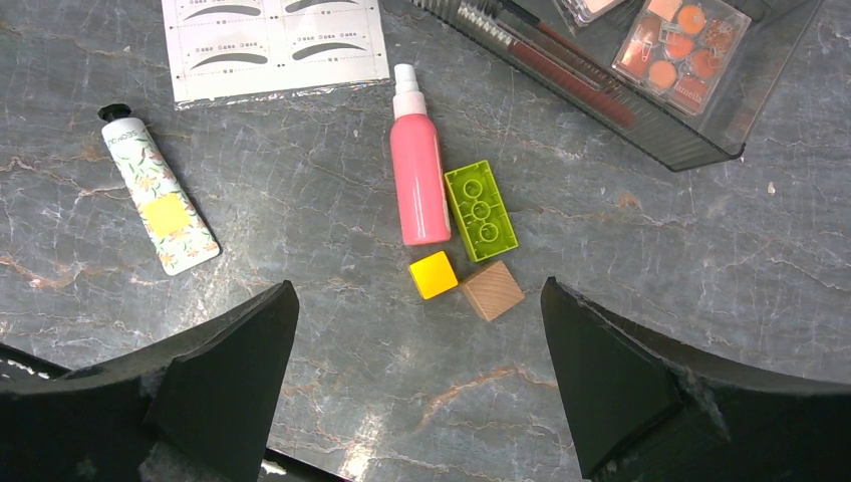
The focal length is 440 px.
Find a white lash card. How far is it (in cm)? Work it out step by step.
Location: (276, 45)
Opposite edges: (168, 52), (384, 42)
Size in pixels = √((384 - 168)² + (52 - 42)²) = 216 px
True size ≈ 15.3 cm
Depth = focal length · true size / size in pixels = 440 · 15.3 / 216 = 31.2 cm
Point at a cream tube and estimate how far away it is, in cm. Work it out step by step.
Location: (161, 206)
Opposite edges: (114, 104), (195, 265)
Size in pixels = √((195 - 114)² + (265 - 104)²) = 180 px
True size ≈ 11.5 cm
Depth = focal length · true size / size in pixels = 440 · 11.5 / 180 = 28.1 cm
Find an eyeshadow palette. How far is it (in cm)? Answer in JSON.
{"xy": [682, 45], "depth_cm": 27.8}
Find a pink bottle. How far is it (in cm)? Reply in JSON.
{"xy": [418, 176], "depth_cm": 28.5}
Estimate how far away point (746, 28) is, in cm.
27.5
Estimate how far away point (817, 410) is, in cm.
4.6
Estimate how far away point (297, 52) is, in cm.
31.2
